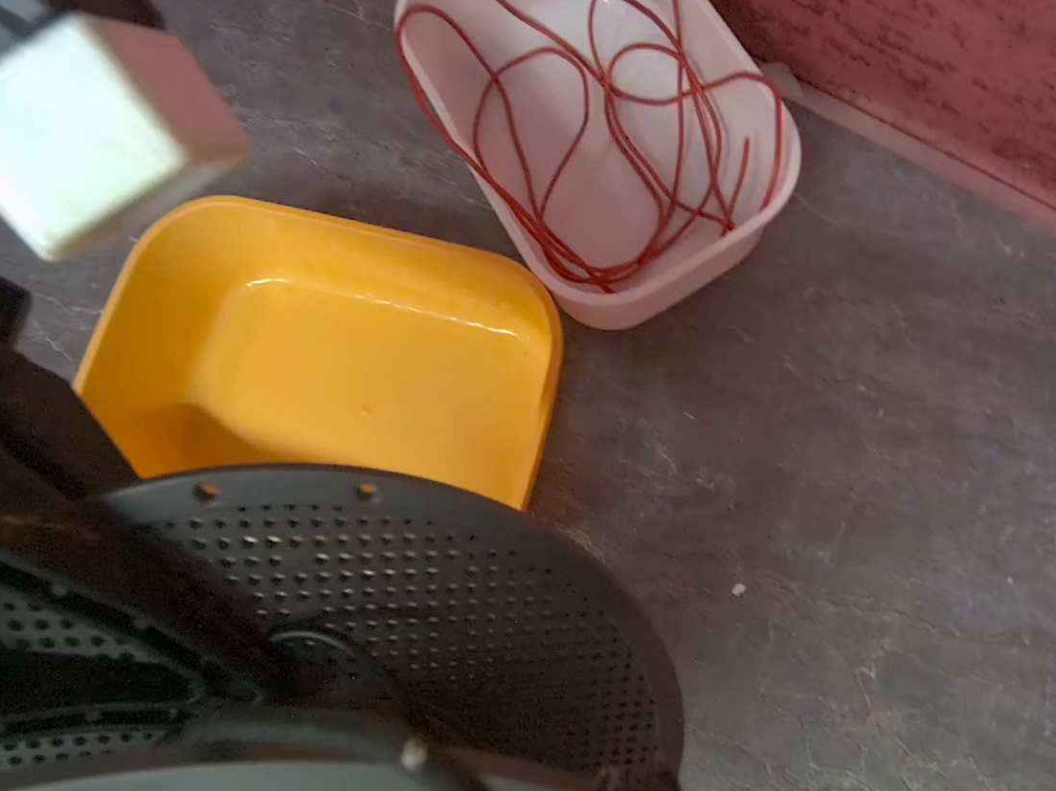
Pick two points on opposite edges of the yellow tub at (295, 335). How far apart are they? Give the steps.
Real size ≈ 24.5 cm
Opposite edges: (95, 329), (558, 367)
Size in pixels = √((558 − 95)² + (367 − 329)²) = 465 px
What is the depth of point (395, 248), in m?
0.35
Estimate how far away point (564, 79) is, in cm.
43.3
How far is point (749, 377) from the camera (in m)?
0.39
